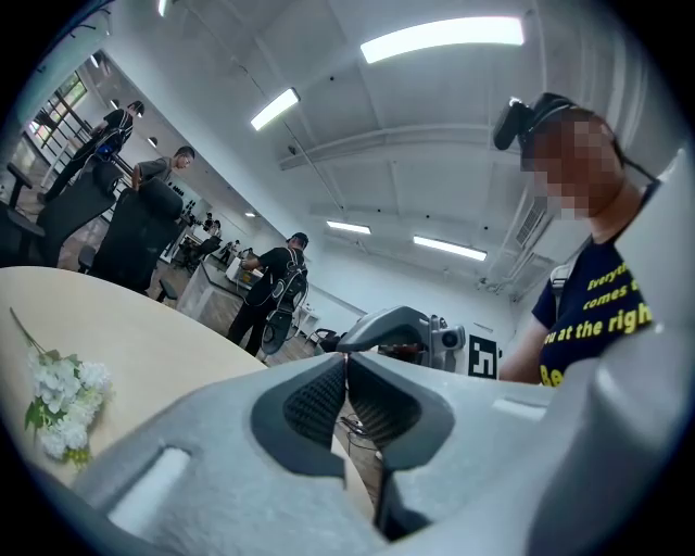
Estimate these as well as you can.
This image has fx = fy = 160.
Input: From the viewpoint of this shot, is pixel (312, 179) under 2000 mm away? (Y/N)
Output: N.
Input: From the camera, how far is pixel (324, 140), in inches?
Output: 102.2 in.
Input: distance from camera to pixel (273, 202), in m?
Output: 3.764 m.
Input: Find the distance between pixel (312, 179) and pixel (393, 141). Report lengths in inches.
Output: 88.4 in.
